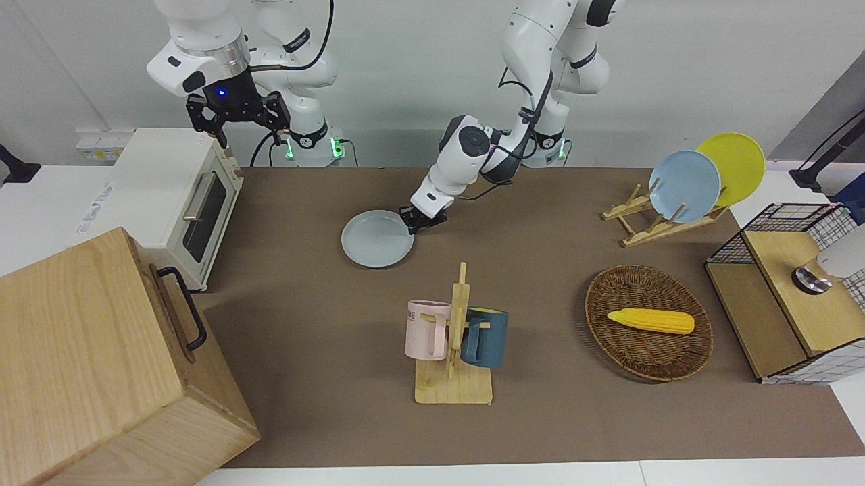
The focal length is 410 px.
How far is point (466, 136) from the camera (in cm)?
81.1
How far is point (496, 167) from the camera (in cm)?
90.4
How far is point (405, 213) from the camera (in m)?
1.00
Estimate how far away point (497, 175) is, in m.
0.92
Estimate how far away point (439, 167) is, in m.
0.86
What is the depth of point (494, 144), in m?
0.89
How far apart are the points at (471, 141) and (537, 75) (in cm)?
19.9
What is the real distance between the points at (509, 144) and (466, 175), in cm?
13.3
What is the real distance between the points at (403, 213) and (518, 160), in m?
0.30
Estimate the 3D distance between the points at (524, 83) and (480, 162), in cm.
19.8
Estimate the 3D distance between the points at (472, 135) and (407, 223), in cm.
30.9
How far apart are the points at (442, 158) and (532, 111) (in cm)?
21.8
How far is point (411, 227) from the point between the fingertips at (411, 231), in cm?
3.0
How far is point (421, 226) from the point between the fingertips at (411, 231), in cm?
5.0
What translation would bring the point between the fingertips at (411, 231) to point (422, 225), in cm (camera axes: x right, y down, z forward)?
3.0, -1.4, -3.9
